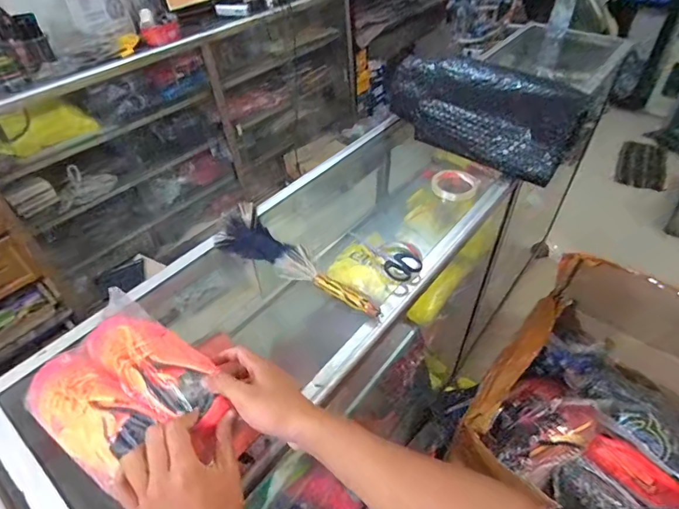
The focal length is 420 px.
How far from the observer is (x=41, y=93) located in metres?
1.475

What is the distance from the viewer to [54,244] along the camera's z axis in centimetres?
161.1

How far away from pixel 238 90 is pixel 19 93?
1.031 m

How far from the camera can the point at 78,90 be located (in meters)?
1.582

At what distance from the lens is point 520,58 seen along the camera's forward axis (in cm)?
177.6

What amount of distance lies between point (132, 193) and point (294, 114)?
1.027 metres

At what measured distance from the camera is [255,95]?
2291 mm

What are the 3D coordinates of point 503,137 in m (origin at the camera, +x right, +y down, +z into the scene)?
(0.347, -0.249, 0.887)

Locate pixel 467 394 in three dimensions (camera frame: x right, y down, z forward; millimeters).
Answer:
(379, 414, 1240)

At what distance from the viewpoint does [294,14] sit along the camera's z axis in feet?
7.037

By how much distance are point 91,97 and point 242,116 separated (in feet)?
2.686

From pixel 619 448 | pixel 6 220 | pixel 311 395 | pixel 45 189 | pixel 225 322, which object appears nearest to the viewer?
pixel 311 395

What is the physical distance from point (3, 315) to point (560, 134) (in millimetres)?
1836

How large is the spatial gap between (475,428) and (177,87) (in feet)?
5.808

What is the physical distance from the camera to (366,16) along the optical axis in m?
2.511

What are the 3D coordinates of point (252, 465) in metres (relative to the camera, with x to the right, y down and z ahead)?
(-0.101, 0.246, 0.487)

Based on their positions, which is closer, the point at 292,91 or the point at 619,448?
the point at 619,448

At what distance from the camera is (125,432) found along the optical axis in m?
0.436

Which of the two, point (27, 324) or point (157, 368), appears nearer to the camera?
point (157, 368)

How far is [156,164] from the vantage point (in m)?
1.906

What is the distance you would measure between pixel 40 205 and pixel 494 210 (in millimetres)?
1584

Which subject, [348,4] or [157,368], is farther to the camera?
[348,4]

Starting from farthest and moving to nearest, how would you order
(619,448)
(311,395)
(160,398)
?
(619,448), (311,395), (160,398)
